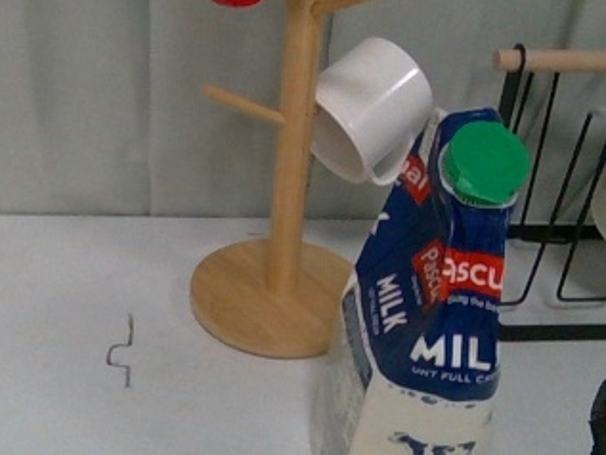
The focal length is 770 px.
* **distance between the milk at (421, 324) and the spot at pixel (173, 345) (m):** 0.226
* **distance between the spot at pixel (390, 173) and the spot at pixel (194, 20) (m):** 0.164
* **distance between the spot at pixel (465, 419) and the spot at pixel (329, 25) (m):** 0.296
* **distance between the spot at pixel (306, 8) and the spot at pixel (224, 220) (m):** 0.244
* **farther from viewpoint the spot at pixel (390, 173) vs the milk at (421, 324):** spot at pixel (390, 173)
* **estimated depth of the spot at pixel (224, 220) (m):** 0.625
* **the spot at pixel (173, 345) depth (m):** 0.491
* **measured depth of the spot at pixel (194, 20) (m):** 0.498
